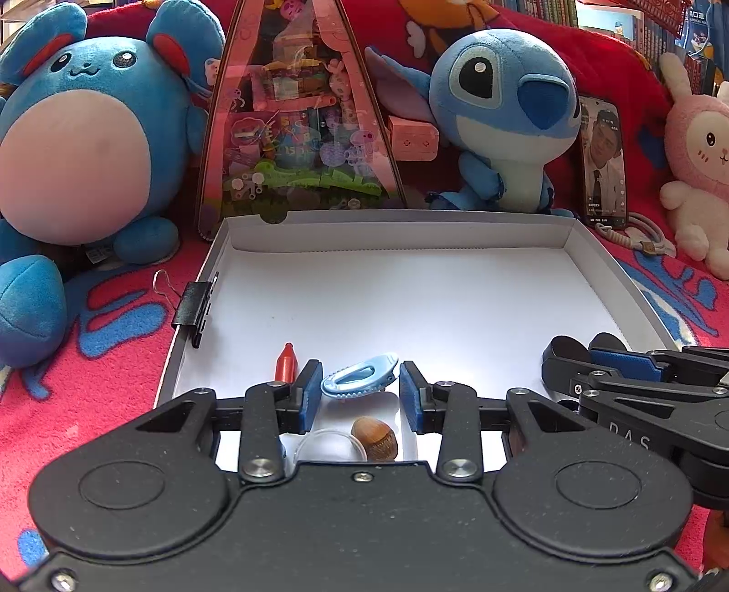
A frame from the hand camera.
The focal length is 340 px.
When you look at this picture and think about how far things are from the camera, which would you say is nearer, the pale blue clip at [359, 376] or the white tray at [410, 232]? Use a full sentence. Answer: Of the pale blue clip at [359, 376] and the white tray at [410, 232], the camera is closer to the pale blue clip.
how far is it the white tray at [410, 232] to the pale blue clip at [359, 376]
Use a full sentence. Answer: Going straight from the white tray at [410, 232] to the pale blue clip at [359, 376] covers 13.3 cm.
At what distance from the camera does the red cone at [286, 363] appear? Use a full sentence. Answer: As far as I can tell, the red cone at [286, 363] is 17.0 cm from the camera.
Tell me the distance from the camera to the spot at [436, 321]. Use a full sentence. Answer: The spot at [436, 321] lies at roughly 20.9 cm from the camera.
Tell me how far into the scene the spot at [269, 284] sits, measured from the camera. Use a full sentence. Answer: In this image, the depth of the spot at [269, 284] is roughly 22.5 cm.
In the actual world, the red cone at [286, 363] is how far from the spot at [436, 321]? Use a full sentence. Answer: The straight-line distance between the red cone at [286, 363] and the spot at [436, 321] is 9.6 cm.
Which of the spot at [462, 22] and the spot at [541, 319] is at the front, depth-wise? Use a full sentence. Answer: Between the spot at [462, 22] and the spot at [541, 319], the one closer to the camera is the spot at [541, 319].
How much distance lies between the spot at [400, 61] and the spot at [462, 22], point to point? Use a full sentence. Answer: The direct distance between the spot at [400, 61] and the spot at [462, 22] works out to 8.0 cm.
